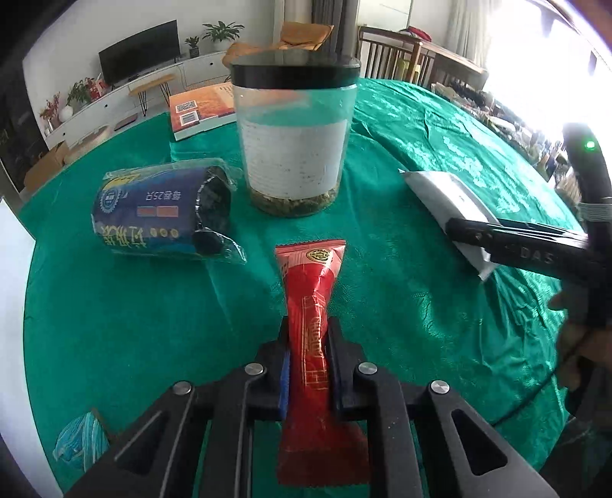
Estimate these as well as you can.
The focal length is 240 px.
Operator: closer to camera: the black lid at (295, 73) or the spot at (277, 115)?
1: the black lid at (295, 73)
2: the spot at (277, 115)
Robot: 1: the black lid at (295, 73)
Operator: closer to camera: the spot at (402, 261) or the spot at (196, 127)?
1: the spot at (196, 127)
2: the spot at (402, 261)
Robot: 2: the spot at (402, 261)
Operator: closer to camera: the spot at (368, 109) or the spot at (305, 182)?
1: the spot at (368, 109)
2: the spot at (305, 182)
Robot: 2: the spot at (305, 182)
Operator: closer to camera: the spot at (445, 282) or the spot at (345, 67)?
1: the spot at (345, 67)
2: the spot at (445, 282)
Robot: 1: the spot at (345, 67)
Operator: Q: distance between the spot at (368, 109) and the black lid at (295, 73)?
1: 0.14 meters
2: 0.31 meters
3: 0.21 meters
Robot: 2: 0.31 meters
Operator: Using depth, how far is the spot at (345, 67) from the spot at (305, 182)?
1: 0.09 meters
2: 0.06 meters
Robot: 1: 0.09 meters
